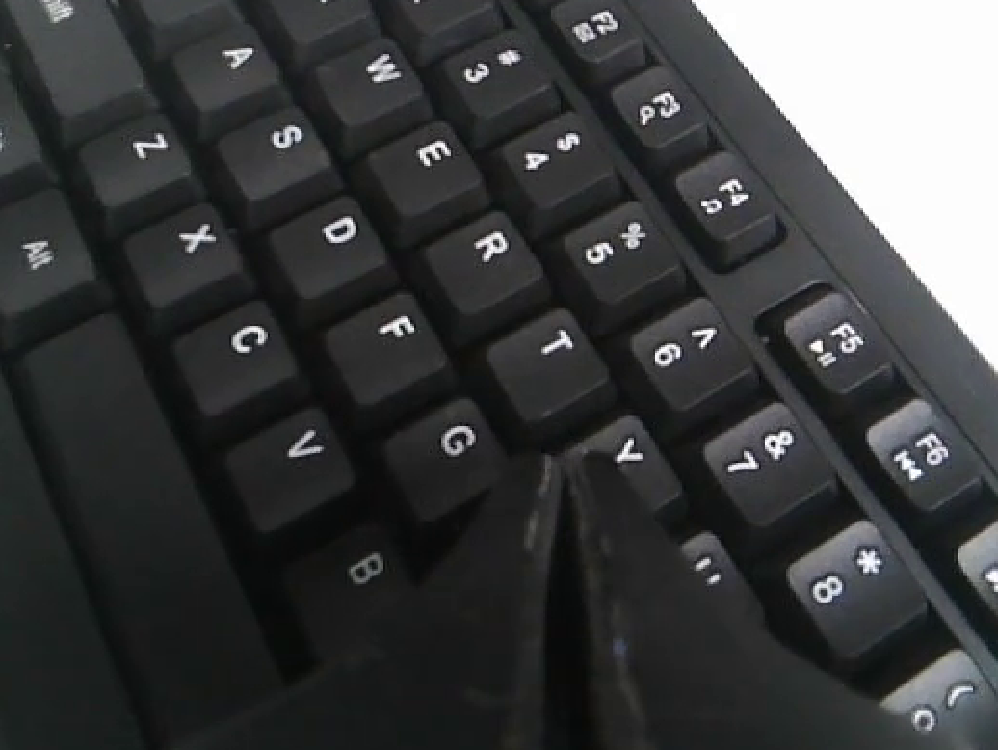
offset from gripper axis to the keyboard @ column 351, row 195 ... 3cm to the left / 4cm up
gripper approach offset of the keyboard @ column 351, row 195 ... 5cm
